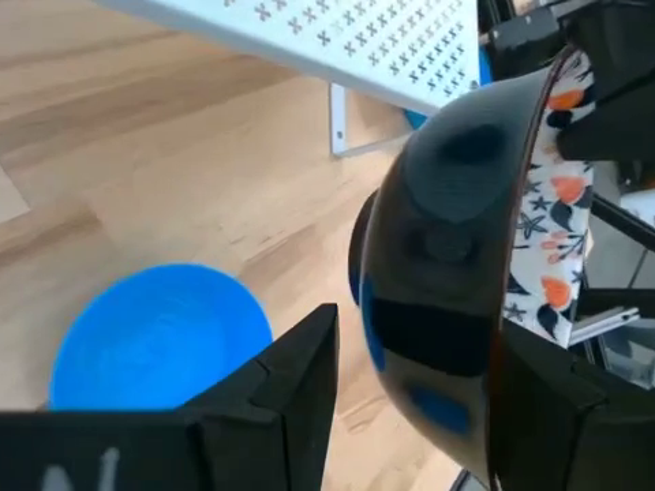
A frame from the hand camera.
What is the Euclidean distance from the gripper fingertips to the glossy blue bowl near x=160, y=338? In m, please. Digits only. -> 0.215
